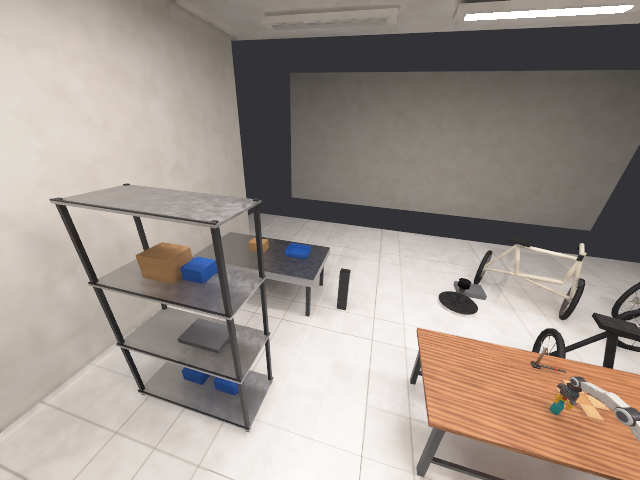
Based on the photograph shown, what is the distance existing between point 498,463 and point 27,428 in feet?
14.29

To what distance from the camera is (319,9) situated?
3.28 meters

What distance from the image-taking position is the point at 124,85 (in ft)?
9.19

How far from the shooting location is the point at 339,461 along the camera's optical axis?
211.6 centimetres

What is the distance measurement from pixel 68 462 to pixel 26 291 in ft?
5.09

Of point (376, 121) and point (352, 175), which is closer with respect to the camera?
point (376, 121)

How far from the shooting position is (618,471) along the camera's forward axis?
1.50 meters

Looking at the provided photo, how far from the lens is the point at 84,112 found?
2.47m

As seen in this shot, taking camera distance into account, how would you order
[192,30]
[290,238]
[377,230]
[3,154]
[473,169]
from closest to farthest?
[3,154] < [192,30] < [290,238] < [377,230] < [473,169]

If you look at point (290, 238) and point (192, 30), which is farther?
point (290, 238)

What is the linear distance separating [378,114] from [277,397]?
8074 mm

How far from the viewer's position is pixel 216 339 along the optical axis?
2.27 m

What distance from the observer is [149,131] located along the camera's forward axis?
3.17 m

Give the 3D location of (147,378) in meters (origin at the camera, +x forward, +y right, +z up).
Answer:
(2.726, -1.964, -1.577)

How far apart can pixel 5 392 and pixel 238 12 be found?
5.16 m

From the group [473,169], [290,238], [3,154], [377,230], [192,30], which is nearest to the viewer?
[3,154]

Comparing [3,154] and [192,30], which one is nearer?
[3,154]

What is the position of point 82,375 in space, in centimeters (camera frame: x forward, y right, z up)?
(273.0, -270.7, -154.4)

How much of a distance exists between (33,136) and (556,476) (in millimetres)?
5495

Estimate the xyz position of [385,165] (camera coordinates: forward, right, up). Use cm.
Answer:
(831.1, 227.3, 258.5)

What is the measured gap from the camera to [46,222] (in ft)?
7.59

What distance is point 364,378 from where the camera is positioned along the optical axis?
2.82 meters

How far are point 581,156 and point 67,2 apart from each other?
1087.6 cm
